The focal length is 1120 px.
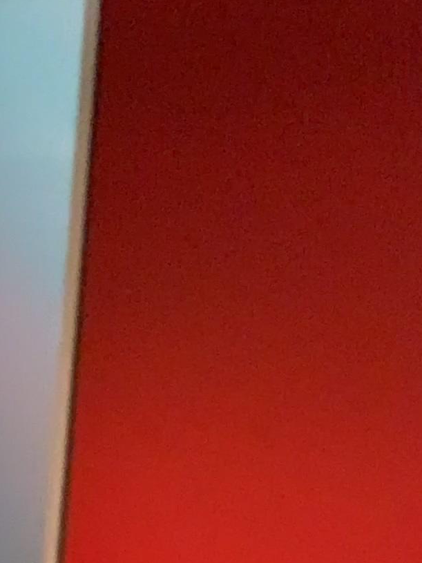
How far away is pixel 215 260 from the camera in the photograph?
70cm

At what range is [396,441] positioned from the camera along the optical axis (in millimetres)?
585

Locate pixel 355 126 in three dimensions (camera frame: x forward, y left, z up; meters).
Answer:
(0.62, -0.08, 0.08)

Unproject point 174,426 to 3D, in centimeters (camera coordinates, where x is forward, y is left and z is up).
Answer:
(72, 2, -9)

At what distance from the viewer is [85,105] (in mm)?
819

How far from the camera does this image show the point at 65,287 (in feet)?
2.69

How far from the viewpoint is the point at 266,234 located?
26.4 inches

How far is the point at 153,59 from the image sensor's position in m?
0.76

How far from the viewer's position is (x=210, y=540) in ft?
2.24

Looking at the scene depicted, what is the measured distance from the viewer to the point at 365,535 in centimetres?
59

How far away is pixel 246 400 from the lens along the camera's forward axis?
67cm
